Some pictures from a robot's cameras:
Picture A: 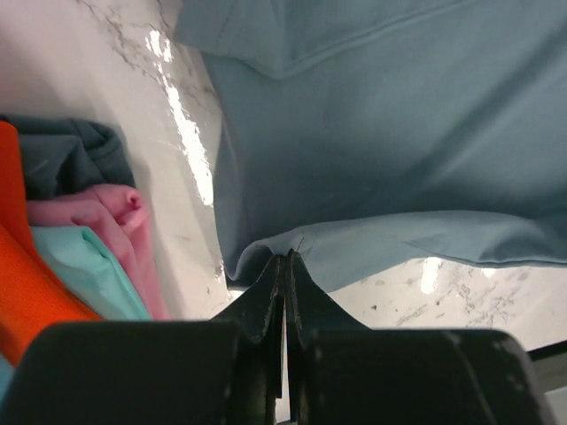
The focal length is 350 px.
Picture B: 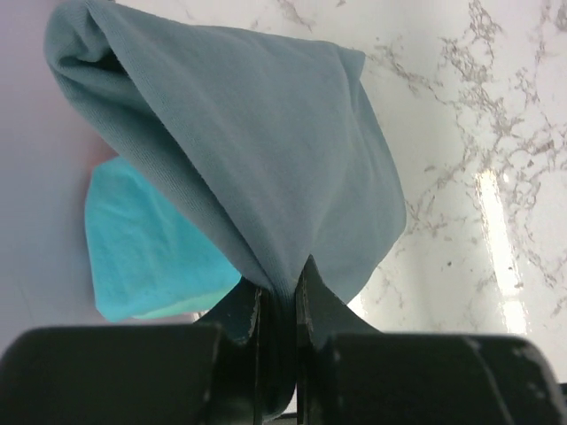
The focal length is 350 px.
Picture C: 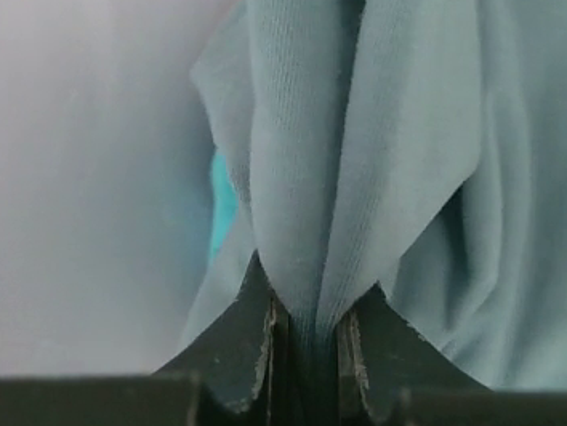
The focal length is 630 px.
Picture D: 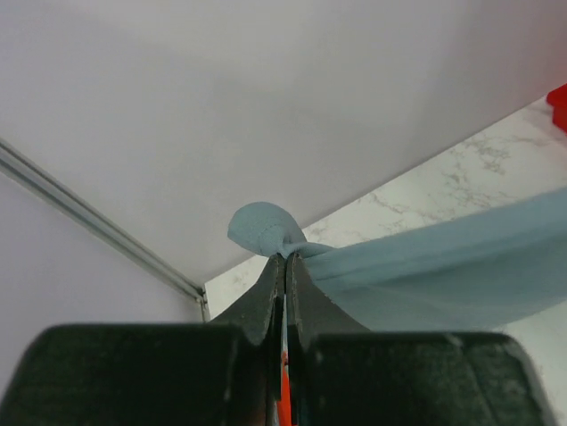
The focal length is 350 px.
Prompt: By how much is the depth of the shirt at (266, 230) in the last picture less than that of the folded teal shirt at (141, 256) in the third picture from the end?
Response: 20.8 cm

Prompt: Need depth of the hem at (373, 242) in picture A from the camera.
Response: 24.4 cm

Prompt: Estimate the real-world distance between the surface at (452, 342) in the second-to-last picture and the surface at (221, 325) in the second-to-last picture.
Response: 8.9 cm

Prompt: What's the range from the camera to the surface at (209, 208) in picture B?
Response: 10.3 cm

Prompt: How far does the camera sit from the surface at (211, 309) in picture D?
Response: 84.6 cm

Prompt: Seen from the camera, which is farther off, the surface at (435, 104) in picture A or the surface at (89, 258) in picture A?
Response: the surface at (435, 104) in picture A

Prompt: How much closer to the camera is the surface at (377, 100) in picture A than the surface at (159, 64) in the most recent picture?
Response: 33.2 cm

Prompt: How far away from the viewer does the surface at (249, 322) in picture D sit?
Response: 7.8 cm

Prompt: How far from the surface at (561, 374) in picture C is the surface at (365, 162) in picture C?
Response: 10.3 cm

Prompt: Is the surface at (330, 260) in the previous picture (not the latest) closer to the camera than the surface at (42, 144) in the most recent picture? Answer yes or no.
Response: yes

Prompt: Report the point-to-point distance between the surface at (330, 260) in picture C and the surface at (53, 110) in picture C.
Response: 17.3 cm

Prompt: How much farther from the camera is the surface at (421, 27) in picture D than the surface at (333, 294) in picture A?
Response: 31.3 cm

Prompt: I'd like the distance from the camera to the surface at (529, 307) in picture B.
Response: 43.2 cm

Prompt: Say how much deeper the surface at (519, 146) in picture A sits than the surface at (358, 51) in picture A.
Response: 4.4 cm

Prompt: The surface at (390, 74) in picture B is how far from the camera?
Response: 42.0 cm

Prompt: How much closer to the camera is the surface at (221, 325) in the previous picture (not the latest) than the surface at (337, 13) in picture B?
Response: 32.3 cm

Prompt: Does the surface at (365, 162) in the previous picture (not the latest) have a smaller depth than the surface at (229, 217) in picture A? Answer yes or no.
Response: yes

